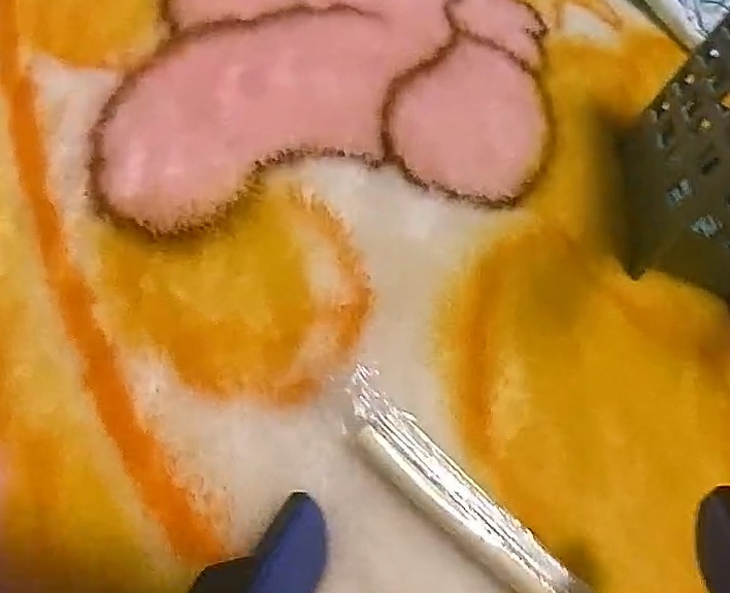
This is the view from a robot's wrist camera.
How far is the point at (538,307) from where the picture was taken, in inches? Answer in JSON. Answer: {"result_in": 6.4}
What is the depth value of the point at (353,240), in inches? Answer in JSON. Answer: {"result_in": 6.1}
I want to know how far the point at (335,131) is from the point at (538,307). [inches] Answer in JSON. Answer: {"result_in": 2.9}
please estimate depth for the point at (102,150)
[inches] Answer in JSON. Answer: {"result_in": 5.7}
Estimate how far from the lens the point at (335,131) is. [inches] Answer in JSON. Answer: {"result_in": 6.7}
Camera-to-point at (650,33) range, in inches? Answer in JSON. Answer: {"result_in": 11.0}
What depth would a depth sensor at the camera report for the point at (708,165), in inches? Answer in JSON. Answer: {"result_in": 6.4}
